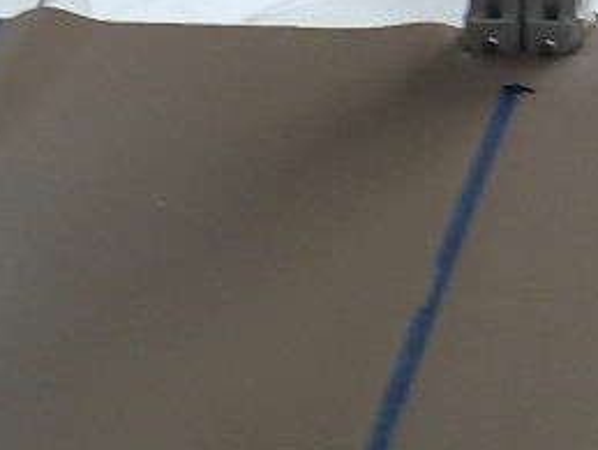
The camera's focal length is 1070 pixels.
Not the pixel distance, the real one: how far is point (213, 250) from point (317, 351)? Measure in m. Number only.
0.098
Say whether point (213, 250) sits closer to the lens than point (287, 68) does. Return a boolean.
True
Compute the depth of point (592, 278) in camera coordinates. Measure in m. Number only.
0.521
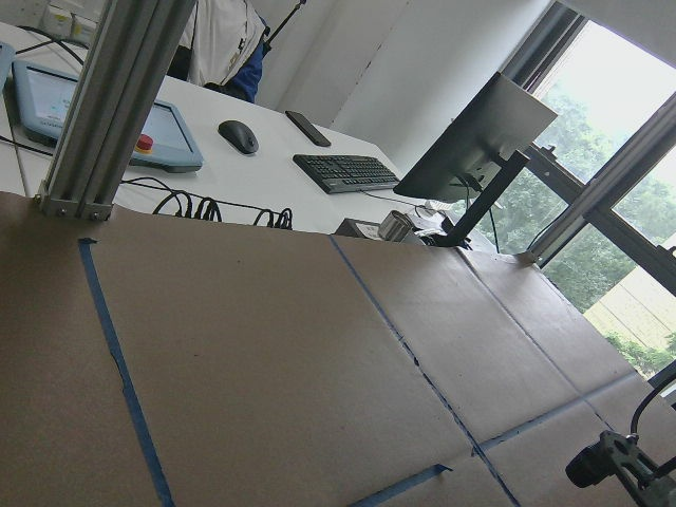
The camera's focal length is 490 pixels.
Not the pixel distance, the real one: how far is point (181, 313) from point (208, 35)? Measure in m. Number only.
1.270
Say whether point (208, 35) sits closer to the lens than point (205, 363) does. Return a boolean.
False
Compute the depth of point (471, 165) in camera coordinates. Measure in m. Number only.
1.190
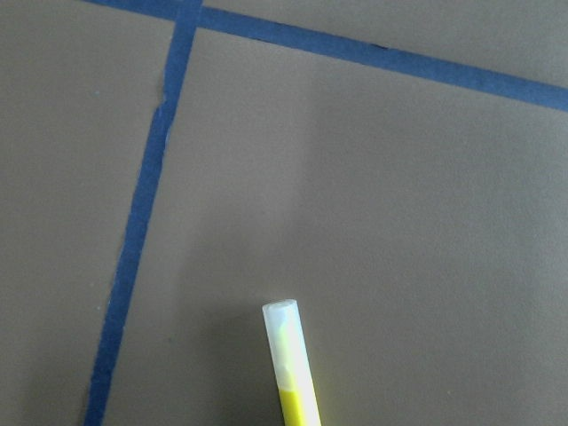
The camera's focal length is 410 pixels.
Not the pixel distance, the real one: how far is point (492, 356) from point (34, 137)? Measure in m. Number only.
0.237
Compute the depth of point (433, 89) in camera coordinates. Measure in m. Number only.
0.189
